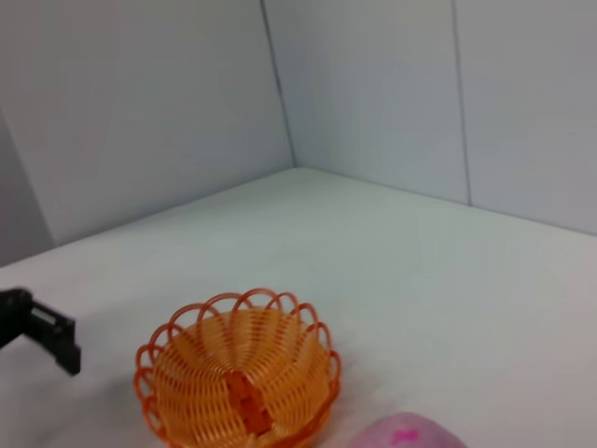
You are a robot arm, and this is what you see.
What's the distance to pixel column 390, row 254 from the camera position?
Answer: 0.57 m, roughly.
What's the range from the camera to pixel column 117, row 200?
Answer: Roughly 0.85 m.
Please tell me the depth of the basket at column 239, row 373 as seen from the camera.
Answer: 0.40 m or so.
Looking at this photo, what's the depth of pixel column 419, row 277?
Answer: Pixel column 419, row 277 sits about 0.51 m away.
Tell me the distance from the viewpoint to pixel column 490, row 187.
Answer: 0.61 m.
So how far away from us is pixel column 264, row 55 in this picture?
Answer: The camera is 0.91 m from pixel column 264, row 55.
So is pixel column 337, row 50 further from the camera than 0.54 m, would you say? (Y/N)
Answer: Y.
